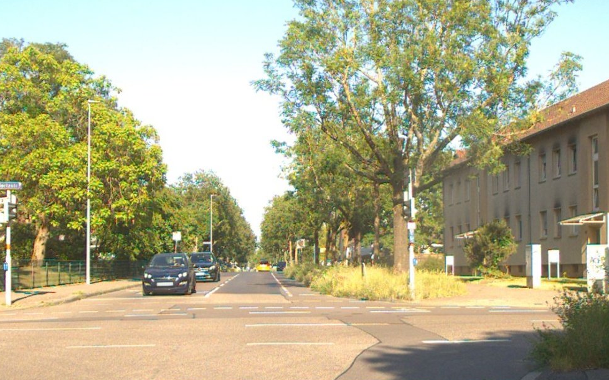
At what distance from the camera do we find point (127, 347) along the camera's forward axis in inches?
624

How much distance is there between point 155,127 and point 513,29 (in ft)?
70.1

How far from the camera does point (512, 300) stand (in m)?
29.0

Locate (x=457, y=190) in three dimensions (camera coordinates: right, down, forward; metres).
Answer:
(10.34, 0.00, 67.85)

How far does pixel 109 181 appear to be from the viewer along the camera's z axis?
52.0 m

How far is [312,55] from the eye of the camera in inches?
1364

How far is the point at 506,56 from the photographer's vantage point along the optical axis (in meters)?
32.8

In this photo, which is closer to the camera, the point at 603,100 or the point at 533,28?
the point at 533,28

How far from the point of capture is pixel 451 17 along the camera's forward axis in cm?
3188

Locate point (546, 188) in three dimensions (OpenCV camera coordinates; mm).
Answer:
(12205, -81, 50947)

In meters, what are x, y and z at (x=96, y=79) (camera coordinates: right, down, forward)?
(-11.18, -5.63, 54.23)

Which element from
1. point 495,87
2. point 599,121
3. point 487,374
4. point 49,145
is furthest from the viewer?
point 49,145

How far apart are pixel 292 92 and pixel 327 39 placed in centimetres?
295

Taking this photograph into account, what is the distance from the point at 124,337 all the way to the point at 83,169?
1294 inches

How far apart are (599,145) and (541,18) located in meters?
10.4

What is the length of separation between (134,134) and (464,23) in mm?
22198

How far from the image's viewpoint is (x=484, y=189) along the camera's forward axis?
60835 millimetres

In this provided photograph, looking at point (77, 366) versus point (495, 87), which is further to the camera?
point (495, 87)

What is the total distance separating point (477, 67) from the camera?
33100mm

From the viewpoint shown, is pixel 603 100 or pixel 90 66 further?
pixel 90 66

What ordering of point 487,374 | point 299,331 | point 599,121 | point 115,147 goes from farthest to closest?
point 115,147, point 599,121, point 299,331, point 487,374

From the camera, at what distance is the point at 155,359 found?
13854 mm

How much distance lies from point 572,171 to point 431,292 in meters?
19.4
